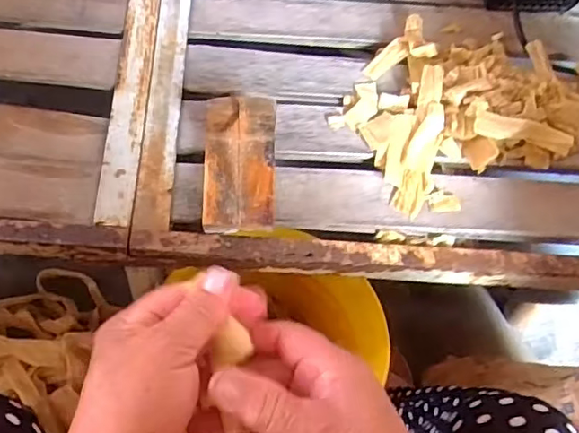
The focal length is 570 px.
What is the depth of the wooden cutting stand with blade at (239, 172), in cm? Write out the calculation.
Edges: (239, 94), (236, 231)
Real size ≈ 12.2 cm
Apparent size = sqrt((239 - 236)^2 + (231 - 94)^2) = 137 px
Depth = focal length * real size / apparent size = 570 * 12.2 / 137 = 50.8 cm
